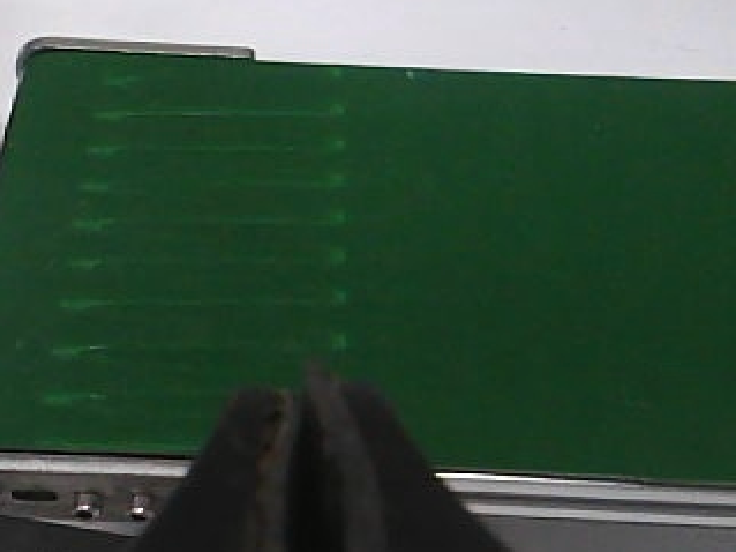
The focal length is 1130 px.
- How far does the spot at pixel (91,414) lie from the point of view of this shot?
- 11.7 inches
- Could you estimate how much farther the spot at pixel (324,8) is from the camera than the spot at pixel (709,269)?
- 6.1 inches
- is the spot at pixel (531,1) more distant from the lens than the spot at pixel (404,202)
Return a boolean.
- true
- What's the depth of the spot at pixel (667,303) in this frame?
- 13.2 inches
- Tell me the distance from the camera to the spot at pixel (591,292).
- 13.2 inches
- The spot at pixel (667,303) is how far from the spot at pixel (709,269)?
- 0.8 inches
